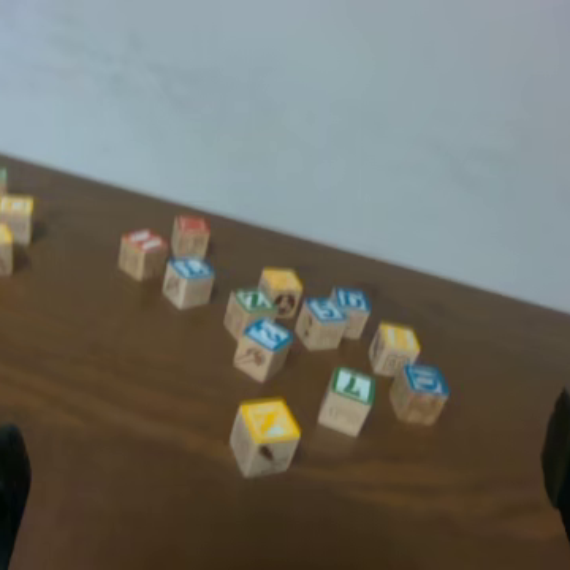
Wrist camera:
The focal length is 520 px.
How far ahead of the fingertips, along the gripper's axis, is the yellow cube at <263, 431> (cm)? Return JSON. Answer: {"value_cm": 16.3}
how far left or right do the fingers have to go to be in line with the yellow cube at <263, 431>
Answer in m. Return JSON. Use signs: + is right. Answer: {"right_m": -0.012}
